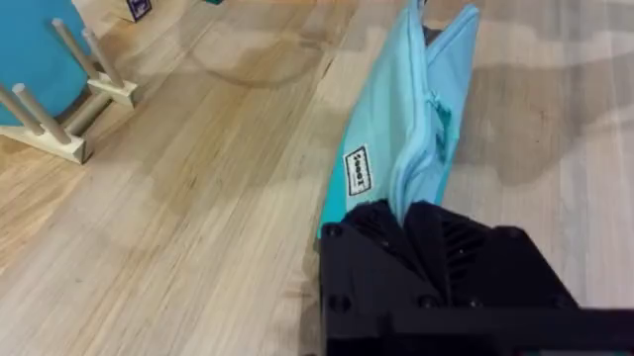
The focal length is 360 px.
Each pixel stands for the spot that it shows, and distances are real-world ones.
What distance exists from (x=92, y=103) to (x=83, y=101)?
0.015 m

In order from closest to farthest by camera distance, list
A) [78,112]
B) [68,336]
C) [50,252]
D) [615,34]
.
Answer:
[68,336], [50,252], [78,112], [615,34]

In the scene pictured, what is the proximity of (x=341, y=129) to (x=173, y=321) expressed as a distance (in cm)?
19.9

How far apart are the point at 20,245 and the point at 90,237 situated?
0.046 metres

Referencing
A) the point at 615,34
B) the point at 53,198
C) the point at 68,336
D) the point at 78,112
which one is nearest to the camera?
the point at 68,336

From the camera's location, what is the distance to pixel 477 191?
0.295 metres

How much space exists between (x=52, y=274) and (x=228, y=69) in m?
0.224

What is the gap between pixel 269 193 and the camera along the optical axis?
28.4 cm

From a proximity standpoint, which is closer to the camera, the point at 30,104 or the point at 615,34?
the point at 30,104

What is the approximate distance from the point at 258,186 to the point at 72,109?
0.584 ft

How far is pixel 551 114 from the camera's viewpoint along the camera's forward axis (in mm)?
343

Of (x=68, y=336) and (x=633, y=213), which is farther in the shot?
(x=633, y=213)

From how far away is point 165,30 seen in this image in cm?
37.8

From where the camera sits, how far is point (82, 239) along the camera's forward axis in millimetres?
257

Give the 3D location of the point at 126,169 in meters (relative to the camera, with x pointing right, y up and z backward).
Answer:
(-0.150, 0.010, -0.288)

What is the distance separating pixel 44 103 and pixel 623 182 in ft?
1.587

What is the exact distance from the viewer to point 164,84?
1.110ft

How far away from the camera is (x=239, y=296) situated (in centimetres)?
24.2

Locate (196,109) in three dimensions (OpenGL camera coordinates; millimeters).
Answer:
(-106, 65, -324)

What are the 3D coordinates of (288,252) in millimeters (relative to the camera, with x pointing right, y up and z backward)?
(-18, -51, -260)

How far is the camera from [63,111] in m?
0.304

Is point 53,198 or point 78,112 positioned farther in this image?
point 78,112

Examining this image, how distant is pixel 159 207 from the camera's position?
0.273m
